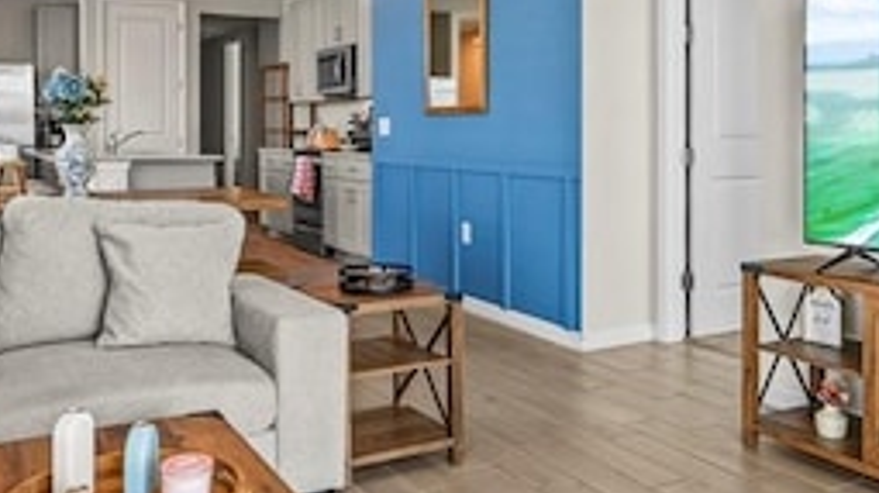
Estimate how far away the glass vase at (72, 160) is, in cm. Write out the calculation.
Edges: (75, 124), (75, 197)
Real size ≈ 31.7 cm
Size in the image = 197 - 124 = 73 px
Focal length ≈ 900 px
Distance = focal length × real size / size in the image = 900 × 31.7 / 73 = 390.8 cm
